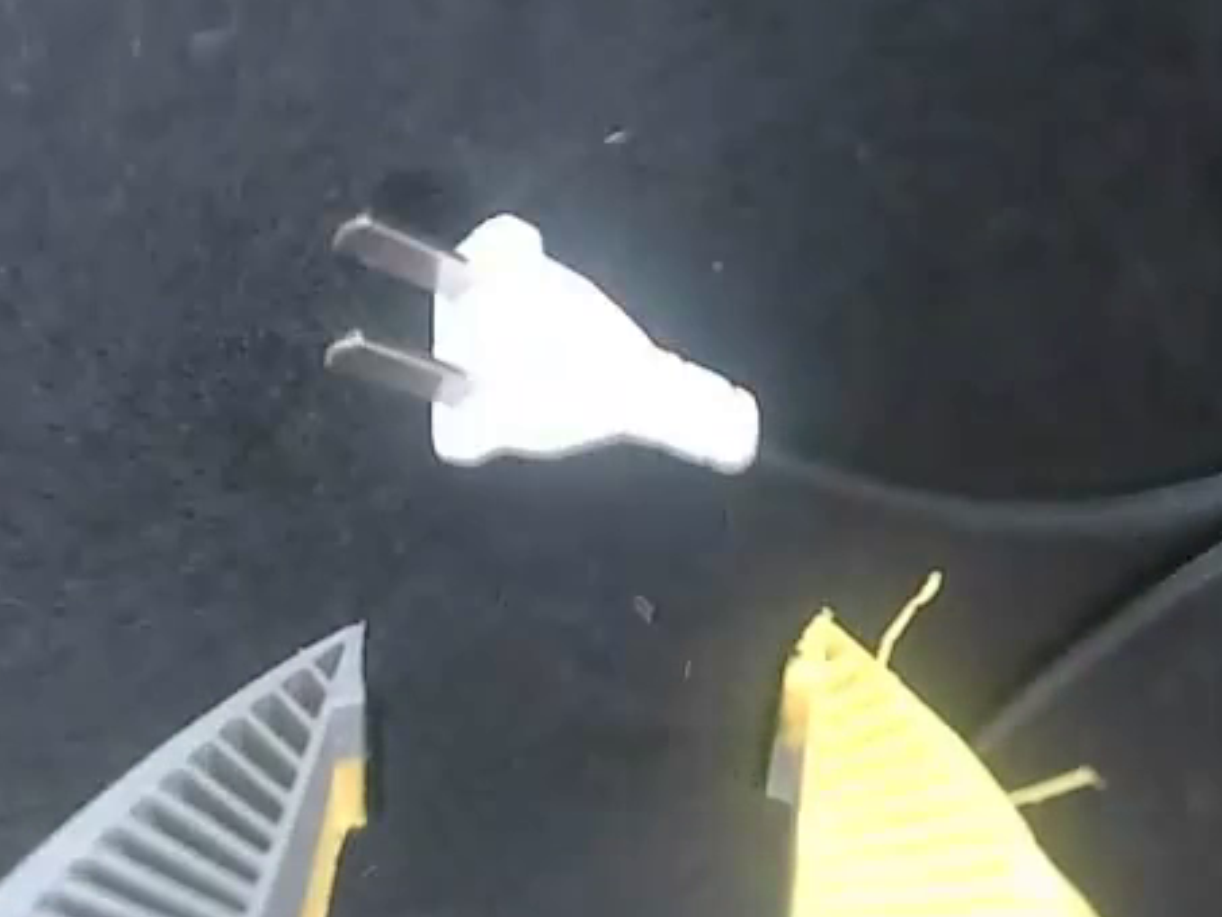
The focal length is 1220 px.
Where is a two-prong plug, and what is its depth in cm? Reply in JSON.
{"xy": [554, 378], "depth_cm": 13.4}
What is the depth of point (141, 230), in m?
0.130
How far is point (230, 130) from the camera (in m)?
0.124
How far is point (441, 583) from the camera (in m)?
0.156
